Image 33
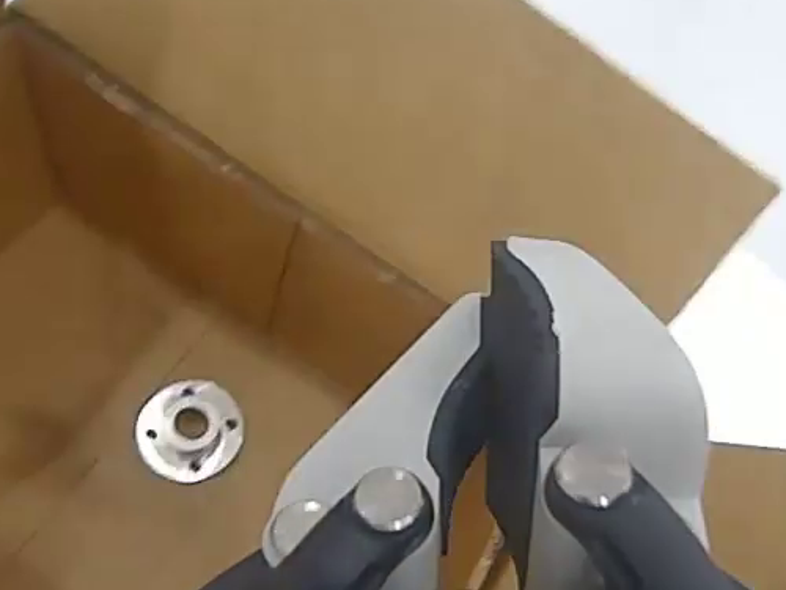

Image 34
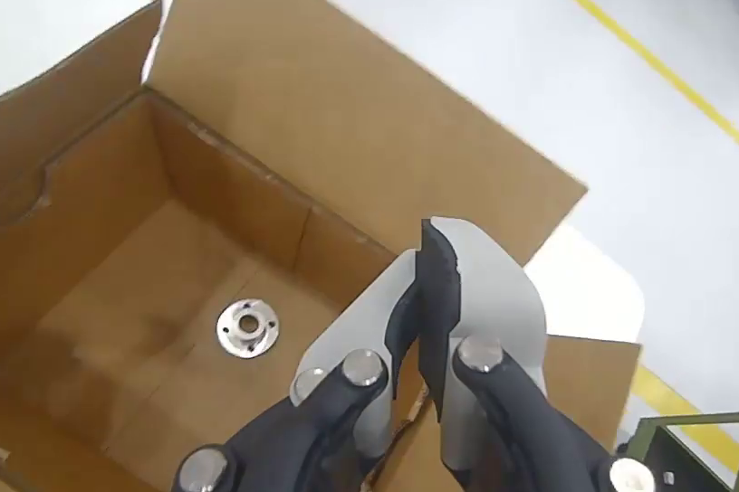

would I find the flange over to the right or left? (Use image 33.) Left
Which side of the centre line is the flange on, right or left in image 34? Left
